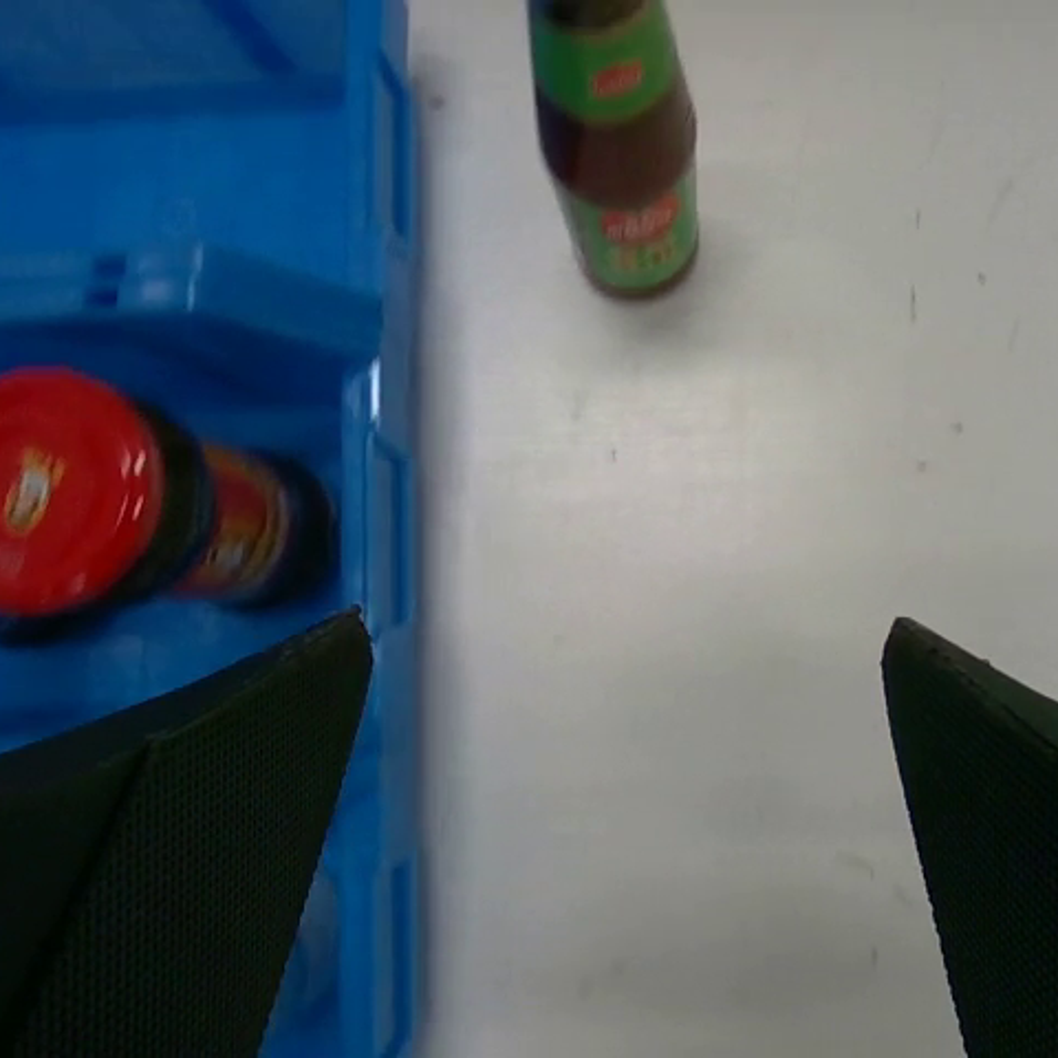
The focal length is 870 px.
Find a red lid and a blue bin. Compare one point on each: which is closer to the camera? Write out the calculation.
Red lid: pixel (58, 468), depth ≈ 22.9 cm
Blue bin: pixel (186, 188), depth ≈ 38.5 cm
Compare the depths: 22.9 < 38.5
Closer to the camera: red lid
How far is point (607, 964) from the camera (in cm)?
34.2
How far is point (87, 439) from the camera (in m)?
0.229
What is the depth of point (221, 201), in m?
0.383
